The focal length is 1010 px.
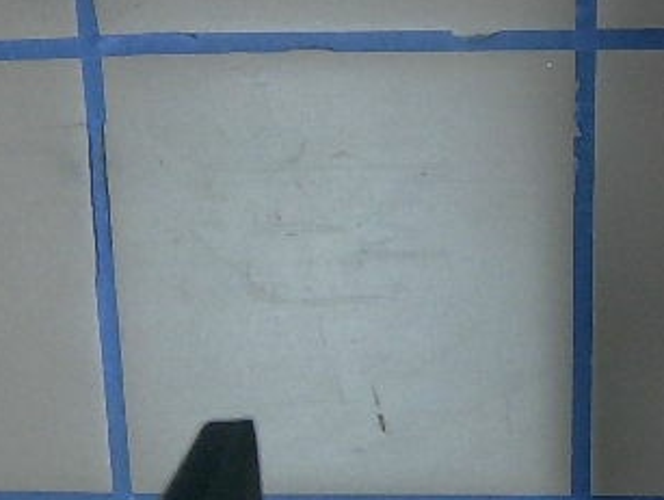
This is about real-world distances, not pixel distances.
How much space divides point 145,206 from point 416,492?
0.20 metres

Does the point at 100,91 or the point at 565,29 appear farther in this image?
the point at 100,91

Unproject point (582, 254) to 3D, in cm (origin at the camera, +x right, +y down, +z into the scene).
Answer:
(12.2, 0.3, 48.3)

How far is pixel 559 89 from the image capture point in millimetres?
467

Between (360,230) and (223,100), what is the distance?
0.297 feet

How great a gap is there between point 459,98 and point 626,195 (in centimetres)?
9.3

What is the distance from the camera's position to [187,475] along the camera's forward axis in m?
0.13

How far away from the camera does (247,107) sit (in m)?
0.50

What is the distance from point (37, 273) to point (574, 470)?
11.32 inches

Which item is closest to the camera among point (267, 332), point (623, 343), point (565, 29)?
point (565, 29)

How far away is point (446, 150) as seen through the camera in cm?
48.3

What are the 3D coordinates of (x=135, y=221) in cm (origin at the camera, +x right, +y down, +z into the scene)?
(-9.6, -1.4, 52.0)

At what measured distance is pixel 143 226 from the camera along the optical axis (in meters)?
0.52

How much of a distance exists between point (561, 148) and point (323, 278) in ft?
0.44

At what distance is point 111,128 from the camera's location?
1.675ft

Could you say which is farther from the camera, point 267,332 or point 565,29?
point 267,332

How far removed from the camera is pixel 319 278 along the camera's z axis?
51.0cm

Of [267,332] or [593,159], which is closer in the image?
[593,159]

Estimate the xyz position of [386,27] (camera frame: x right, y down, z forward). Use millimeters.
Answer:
(25, -105, 474)

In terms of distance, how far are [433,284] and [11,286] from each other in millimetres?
212

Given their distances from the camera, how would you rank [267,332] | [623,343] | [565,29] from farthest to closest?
[267,332] → [623,343] → [565,29]

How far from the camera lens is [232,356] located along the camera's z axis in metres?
0.53

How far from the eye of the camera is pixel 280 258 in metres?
0.51
